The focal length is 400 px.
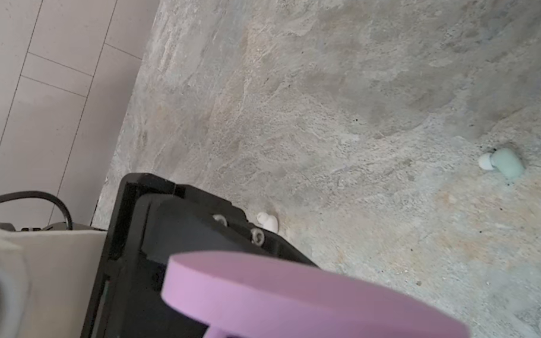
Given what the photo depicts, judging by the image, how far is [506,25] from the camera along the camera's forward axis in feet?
1.189

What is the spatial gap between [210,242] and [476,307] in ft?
0.940

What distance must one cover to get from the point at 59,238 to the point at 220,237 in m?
0.057

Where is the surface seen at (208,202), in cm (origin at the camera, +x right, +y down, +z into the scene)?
(-2.7, 1.3, 16.2)

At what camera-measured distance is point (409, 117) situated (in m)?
0.393

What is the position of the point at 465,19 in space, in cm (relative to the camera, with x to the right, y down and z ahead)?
(16.0, -12.2, 37.9)

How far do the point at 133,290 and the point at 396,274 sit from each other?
0.294 meters

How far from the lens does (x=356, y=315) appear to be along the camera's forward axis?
0.222 feet

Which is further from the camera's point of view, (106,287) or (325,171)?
(325,171)

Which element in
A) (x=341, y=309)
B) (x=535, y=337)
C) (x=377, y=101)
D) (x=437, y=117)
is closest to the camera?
(x=341, y=309)

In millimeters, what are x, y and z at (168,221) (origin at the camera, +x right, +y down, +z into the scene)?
(-35, 17, 132)

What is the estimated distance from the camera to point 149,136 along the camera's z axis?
60.8cm

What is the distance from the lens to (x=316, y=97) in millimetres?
449

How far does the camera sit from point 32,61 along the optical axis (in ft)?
1.879

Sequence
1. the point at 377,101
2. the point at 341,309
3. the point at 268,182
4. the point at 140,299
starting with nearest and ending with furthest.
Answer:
the point at 341,309 < the point at 140,299 < the point at 377,101 < the point at 268,182

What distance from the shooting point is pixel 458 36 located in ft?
1.251

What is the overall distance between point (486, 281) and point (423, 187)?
77 mm

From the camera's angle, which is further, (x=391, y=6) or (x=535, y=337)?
(x=391, y=6)

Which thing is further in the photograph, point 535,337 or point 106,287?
point 535,337

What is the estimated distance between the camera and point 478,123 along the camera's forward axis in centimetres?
36.4

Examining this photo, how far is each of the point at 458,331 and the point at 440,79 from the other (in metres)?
0.344

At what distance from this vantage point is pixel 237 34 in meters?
0.531

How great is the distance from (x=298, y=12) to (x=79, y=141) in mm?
448
